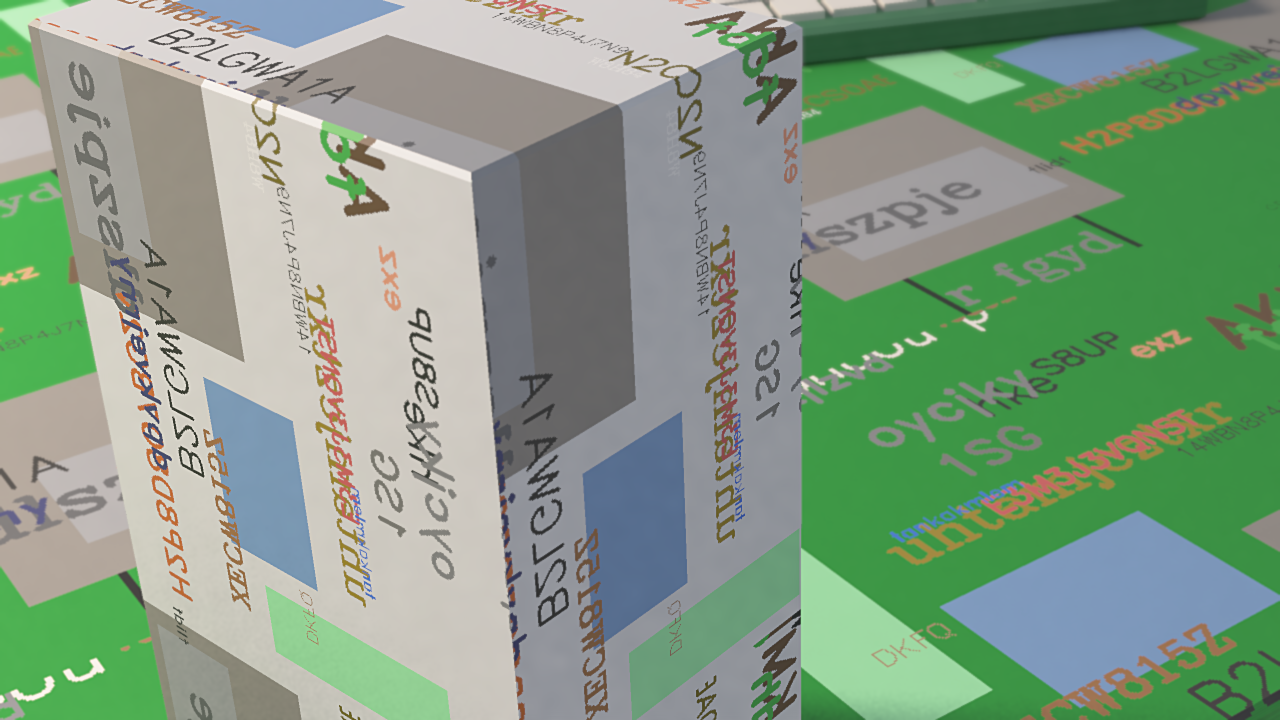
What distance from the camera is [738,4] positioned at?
2.320 feet

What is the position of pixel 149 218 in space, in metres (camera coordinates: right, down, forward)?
(-0.071, -0.021, 0.286)

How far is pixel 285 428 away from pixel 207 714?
80 mm

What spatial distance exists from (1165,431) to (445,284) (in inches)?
11.06

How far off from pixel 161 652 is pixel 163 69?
4.66 inches

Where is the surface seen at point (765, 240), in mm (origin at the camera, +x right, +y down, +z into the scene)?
(18, -17, 283)

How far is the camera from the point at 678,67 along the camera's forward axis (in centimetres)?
26.0

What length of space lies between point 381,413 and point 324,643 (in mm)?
53

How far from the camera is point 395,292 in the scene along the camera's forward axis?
0.252 metres

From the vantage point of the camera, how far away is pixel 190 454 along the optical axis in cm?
30.6

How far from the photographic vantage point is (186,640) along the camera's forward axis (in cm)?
33.3

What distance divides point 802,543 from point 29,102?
38.2 cm

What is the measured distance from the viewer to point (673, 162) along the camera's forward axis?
261mm

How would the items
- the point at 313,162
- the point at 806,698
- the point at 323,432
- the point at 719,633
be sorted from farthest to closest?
1. the point at 806,698
2. the point at 719,633
3. the point at 323,432
4. the point at 313,162

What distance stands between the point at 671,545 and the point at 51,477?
242mm

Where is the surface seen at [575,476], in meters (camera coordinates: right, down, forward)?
(-0.009, 0.016, 0.265)

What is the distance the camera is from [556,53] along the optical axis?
266mm

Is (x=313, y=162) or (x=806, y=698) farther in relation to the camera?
(x=806, y=698)

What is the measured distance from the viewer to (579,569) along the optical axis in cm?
27.3

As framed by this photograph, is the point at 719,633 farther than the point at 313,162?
Yes

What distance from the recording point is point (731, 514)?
0.978 feet

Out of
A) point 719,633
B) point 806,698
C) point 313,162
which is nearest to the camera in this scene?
point 313,162
